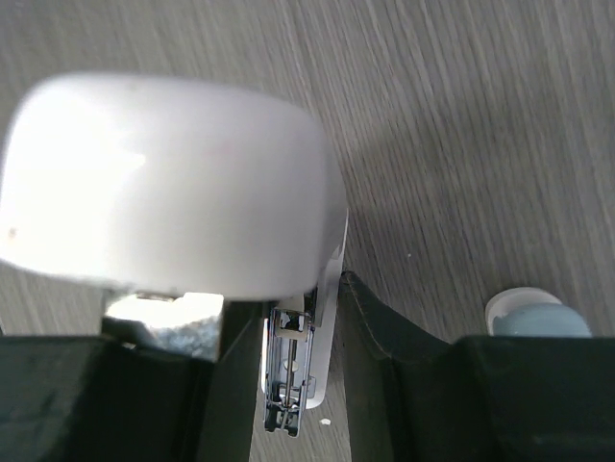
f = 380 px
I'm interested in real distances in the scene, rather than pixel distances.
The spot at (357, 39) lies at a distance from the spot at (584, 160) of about 10.7cm.
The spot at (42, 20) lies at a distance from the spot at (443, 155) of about 21.8cm.
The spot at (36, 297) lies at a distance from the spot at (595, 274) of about 29.1cm.
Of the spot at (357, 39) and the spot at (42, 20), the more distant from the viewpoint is the spot at (42, 20).
